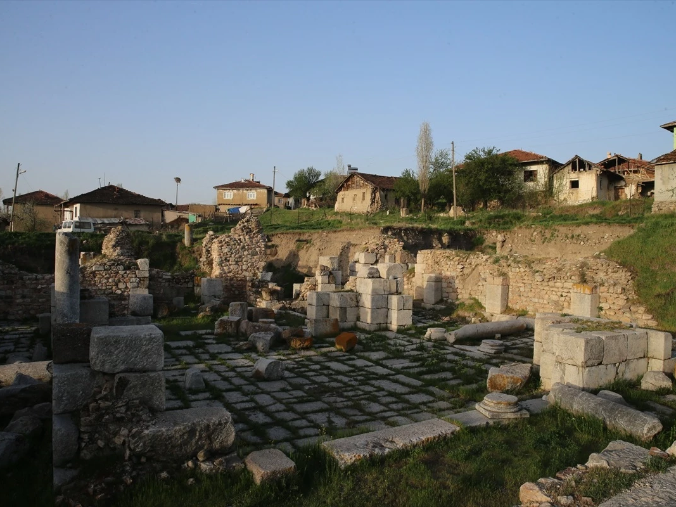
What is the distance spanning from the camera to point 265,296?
1879 cm

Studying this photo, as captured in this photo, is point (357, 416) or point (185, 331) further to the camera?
point (185, 331)

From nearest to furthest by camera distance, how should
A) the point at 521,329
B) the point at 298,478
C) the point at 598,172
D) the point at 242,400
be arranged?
the point at 298,478, the point at 242,400, the point at 521,329, the point at 598,172

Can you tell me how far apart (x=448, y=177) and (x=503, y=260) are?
30523 millimetres

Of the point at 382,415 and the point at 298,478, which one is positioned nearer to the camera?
the point at 298,478

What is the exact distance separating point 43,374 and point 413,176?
44851mm

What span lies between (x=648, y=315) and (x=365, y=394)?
10.1 metres

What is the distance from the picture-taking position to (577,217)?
30.3m

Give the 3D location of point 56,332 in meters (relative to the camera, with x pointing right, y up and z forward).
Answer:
(-2.81, -0.79, 5.00)

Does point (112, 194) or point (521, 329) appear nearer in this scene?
point (521, 329)

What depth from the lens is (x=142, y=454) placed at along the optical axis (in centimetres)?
461

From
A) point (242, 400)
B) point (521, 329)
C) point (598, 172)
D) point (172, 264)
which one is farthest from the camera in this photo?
point (598, 172)

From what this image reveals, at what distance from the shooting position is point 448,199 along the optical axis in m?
46.7

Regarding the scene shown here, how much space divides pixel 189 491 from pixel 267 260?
26147 millimetres

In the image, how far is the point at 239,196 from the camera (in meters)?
60.1

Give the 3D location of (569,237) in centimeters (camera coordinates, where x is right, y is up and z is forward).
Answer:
(1216, 82, 2690)

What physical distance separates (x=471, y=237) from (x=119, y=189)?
27677 millimetres

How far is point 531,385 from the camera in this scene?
8.29 meters

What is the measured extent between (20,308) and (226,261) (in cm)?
732

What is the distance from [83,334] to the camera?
201 inches

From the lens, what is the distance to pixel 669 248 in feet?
53.2

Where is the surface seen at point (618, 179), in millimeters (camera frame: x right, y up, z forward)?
(22008, 5806, 40283)

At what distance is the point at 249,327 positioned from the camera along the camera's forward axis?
486 inches
